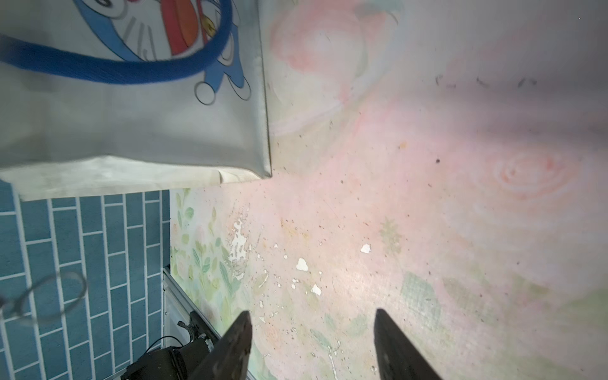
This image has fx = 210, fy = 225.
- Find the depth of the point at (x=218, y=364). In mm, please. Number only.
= 65
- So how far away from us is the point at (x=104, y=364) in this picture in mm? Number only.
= 581
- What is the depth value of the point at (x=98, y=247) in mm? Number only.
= 517
